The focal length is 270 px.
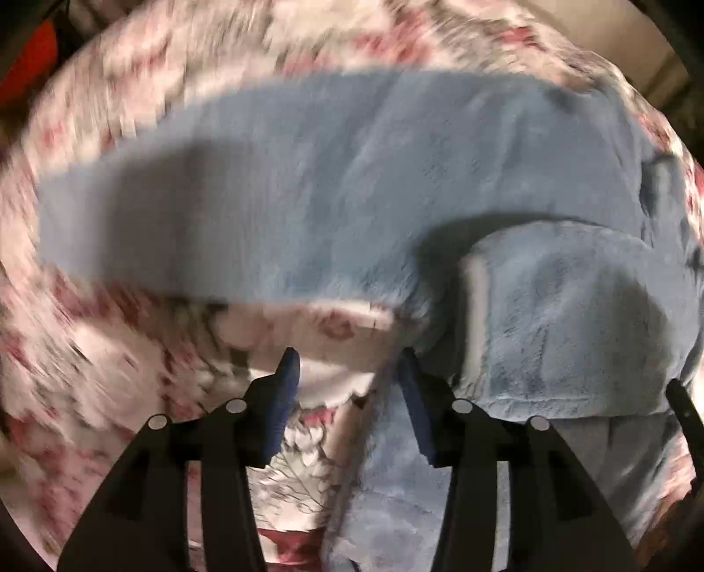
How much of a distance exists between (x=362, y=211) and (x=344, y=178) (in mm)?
18

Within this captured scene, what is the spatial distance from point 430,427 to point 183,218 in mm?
146

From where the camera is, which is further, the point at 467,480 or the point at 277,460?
the point at 277,460

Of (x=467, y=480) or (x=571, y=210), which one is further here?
(x=571, y=210)

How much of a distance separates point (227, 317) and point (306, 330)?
0.039m

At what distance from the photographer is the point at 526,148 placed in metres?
0.103

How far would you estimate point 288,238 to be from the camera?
0.395 ft

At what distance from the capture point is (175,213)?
0.122 meters

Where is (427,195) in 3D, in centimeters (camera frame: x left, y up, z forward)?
(-3.5, 4.1, 11.1)

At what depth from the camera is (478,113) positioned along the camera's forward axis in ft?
0.343

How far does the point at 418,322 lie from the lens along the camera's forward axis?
4.50 inches

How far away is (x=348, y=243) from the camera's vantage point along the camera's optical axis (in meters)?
0.118

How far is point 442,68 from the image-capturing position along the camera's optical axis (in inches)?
4.24

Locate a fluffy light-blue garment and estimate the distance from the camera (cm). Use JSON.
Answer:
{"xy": [334, 185], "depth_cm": 11.7}

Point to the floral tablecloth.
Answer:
(110, 352)

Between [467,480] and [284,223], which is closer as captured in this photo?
[467,480]

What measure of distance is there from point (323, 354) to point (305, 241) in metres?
0.052

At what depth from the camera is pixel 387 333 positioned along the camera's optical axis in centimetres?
11.7

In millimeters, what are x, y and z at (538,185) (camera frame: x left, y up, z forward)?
(-95, 52, 103)
